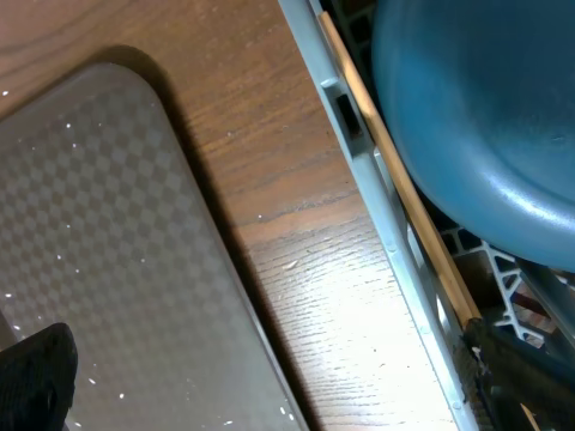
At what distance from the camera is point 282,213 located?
0.278m

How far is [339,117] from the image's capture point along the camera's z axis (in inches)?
6.00

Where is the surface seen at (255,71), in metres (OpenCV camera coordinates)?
(-0.021, -0.095, 0.253)

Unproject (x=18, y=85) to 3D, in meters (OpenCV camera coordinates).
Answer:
(-0.221, -0.107, 0.302)

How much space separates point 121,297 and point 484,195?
0.299 metres

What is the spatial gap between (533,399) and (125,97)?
11.36 inches

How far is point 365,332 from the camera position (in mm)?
290

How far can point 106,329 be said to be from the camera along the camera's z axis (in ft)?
1.157

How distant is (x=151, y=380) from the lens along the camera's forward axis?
0.357m

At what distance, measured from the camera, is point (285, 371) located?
31.9 cm

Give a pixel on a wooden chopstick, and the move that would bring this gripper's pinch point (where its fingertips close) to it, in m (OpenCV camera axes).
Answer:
(397,163), offset (0.055, -0.057, 0.078)

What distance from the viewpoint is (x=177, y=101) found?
0.272 meters

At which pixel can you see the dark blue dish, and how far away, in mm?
(515, 133), 141 mm

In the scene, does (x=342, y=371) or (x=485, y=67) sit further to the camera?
(x=342, y=371)

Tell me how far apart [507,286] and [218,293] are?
0.653ft

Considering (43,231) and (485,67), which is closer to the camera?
(485,67)

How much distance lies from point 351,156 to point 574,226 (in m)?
0.084

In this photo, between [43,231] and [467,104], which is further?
[43,231]

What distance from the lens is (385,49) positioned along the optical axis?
156mm
